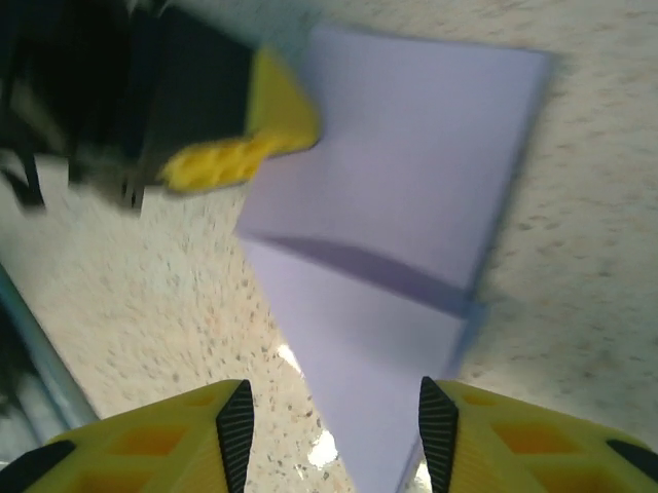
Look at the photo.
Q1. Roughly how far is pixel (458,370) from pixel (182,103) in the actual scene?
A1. Going straight from pixel (458,370) to pixel (182,103) covers 14.3 cm.

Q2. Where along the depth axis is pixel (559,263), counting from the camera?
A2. The estimated depth of pixel (559,263) from the camera is 15.0 cm.

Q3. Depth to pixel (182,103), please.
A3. The range from the camera to pixel (182,103) is 13.6 cm.

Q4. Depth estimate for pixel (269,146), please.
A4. The range from the camera to pixel (269,146) is 16.3 cm.

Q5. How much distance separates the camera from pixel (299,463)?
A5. The camera sees pixel (299,463) at a depth of 18.9 cm.

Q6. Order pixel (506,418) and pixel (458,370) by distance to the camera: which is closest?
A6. Between pixel (506,418) and pixel (458,370), the one that comes first in depth is pixel (506,418).

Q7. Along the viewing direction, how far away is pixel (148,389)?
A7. Looking through the camera, pixel (148,389) is about 24.5 cm away.

